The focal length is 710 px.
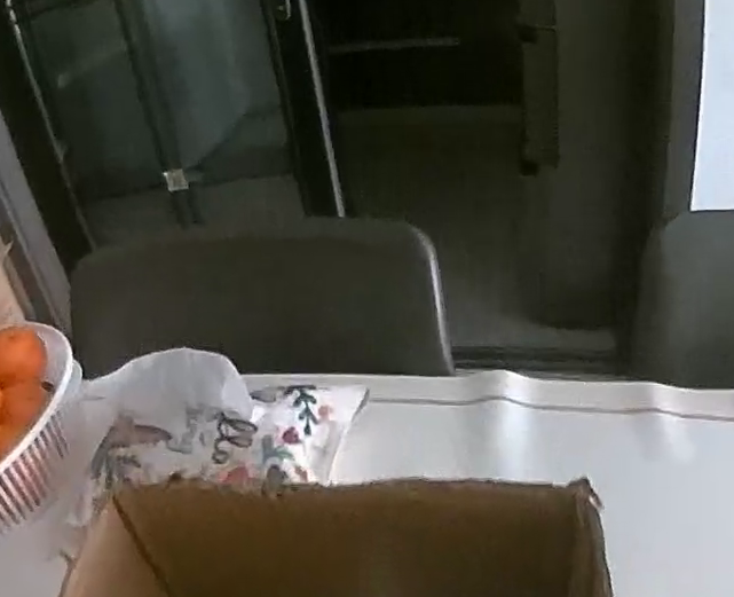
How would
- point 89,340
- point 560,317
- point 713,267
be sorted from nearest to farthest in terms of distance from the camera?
1. point 713,267
2. point 89,340
3. point 560,317

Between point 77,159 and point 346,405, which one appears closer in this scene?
point 346,405

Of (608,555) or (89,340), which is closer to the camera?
(608,555)

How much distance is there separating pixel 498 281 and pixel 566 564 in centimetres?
170.4

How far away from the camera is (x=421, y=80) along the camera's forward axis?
312.4cm

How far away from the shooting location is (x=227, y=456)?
0.47m

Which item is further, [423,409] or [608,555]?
[423,409]

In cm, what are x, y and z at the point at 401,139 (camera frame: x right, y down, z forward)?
(14.1, -70.2, 303.4)

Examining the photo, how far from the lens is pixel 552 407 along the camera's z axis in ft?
1.80

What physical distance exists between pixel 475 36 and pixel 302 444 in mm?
2837

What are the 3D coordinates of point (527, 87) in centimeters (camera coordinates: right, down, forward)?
(34.3, -48.8, 151.5)

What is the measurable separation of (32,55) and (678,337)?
5.056 feet

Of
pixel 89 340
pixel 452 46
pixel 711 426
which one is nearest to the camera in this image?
pixel 711 426

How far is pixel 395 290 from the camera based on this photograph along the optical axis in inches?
23.59

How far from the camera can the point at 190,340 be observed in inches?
25.67

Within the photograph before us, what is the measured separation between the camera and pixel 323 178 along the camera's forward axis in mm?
1552

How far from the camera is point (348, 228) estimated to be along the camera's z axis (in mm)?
613

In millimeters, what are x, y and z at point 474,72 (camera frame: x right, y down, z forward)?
(458, -1035, 3047)

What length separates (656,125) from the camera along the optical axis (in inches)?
52.54

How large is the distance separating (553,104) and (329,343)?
1.11 metres

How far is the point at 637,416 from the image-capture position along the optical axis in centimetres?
52.8

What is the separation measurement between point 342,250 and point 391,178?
2.13 m

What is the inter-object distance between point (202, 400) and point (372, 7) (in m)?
2.89
